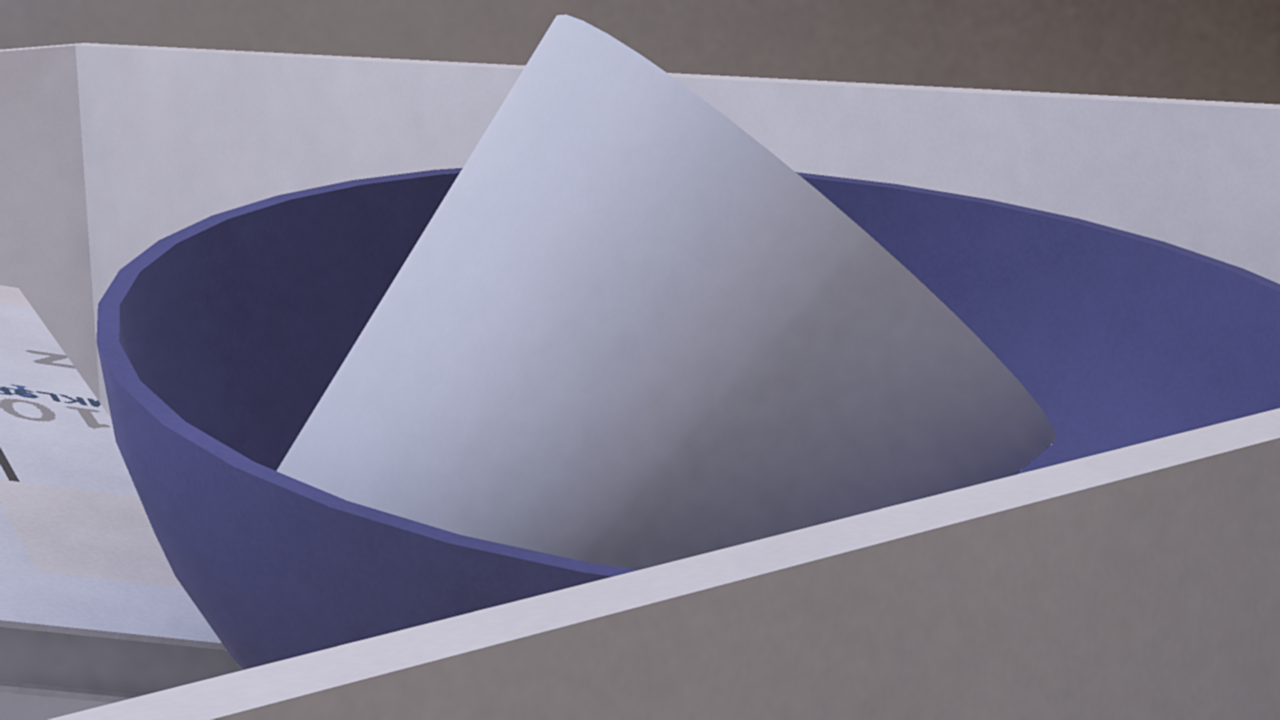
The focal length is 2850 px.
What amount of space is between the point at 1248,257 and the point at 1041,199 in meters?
0.050

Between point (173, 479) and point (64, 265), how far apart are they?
1.611ft

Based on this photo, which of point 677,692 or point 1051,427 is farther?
point 1051,427

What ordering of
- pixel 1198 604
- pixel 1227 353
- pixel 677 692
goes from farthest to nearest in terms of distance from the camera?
pixel 1227 353, pixel 1198 604, pixel 677 692

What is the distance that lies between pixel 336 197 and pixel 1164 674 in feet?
0.837

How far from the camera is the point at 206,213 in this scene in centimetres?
78.7

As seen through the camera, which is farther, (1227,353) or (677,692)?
(1227,353)

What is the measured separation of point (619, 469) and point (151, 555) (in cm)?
12.3

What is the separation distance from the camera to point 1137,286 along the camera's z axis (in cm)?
47.1

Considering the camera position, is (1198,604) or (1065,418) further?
(1065,418)

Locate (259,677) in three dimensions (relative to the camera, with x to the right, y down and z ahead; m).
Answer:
(-0.024, 0.020, 0.177)

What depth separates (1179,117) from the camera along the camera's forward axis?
1.740ft

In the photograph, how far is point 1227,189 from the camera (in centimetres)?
52.4

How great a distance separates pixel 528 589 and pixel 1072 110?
0.845 ft

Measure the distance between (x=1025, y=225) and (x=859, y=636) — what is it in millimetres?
284

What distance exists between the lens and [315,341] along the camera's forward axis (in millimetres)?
459

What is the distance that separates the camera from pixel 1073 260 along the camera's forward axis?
478mm

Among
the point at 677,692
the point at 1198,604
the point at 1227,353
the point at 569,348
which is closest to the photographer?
the point at 677,692

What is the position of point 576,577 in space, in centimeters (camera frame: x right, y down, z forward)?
(-0.7, 2.4, 31.9)

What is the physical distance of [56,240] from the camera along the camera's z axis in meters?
0.830

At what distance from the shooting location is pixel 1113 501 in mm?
223

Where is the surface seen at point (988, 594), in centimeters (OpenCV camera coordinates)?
(2.6, 1.8, 21.4)

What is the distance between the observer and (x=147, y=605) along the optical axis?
42.0 cm
